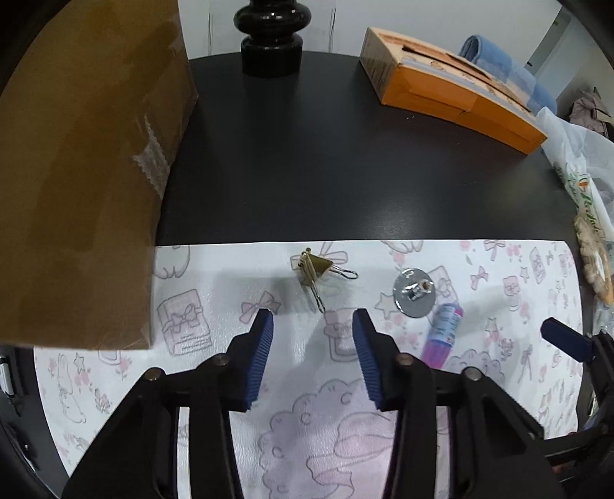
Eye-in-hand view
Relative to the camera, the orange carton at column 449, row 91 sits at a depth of 20.0 centimetres.
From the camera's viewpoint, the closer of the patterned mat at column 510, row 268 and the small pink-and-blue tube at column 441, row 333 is the small pink-and-blue tube.
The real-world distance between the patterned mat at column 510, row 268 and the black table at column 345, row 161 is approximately 20.9 centimetres.
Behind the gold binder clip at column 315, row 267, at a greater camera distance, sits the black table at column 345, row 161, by 6.4 centimetres.
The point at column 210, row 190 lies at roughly 17.5 centimetres from the camera.
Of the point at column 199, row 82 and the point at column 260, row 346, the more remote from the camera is the point at column 199, row 82.
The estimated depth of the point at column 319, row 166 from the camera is 19.3 centimetres.
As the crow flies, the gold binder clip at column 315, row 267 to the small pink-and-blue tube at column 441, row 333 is 10.3 centimetres.
